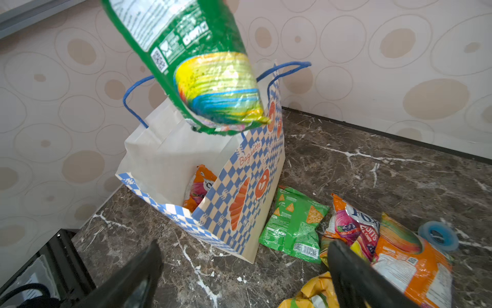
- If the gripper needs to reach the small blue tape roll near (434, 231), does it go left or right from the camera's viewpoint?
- right
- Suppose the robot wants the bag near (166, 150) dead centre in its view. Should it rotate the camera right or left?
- left
